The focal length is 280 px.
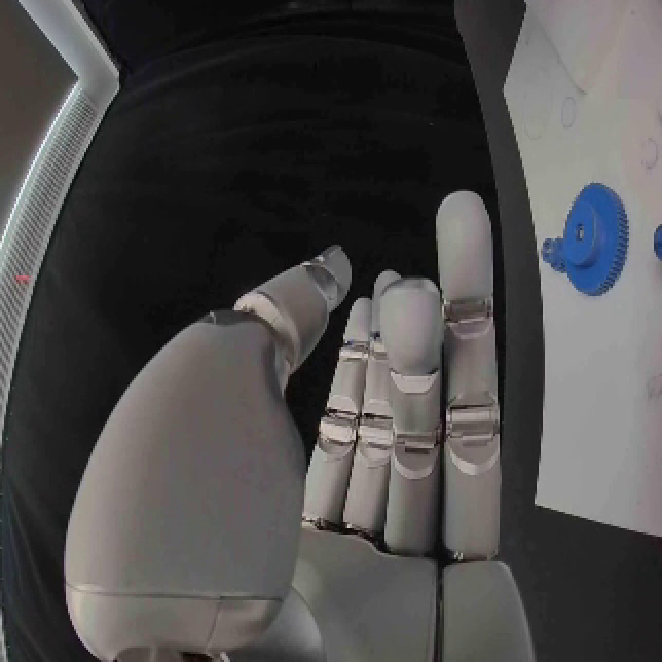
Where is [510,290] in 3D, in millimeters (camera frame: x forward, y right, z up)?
(274, 195, 38)

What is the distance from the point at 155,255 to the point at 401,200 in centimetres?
69.3

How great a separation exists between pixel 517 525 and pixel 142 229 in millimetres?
1044

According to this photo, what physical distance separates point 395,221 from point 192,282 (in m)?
0.52

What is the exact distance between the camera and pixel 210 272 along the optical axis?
66.9 centimetres

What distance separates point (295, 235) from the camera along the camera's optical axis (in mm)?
653

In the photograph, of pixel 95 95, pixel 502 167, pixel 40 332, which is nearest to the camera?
pixel 502 167

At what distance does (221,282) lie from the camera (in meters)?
0.66

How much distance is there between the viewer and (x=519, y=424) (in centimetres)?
23.4

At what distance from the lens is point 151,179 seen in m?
0.82

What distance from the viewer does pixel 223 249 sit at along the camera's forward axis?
26.78 inches

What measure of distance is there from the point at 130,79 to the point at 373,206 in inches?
64.50

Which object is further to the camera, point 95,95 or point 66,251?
point 95,95

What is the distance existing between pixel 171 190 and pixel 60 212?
0.83 meters

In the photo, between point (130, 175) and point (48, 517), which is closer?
point (48, 517)

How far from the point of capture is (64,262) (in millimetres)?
822

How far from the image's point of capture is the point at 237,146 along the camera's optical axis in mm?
768

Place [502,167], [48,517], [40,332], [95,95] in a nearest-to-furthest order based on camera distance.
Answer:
[502,167], [48,517], [40,332], [95,95]

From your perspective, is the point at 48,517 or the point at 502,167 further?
the point at 48,517

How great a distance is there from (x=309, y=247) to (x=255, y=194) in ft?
0.71

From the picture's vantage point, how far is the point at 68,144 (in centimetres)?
94.8

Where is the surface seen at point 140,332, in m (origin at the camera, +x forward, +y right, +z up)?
(0.666, -0.528, 0.008)

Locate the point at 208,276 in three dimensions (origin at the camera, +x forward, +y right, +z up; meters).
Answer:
(0.667, -0.309, 0.117)
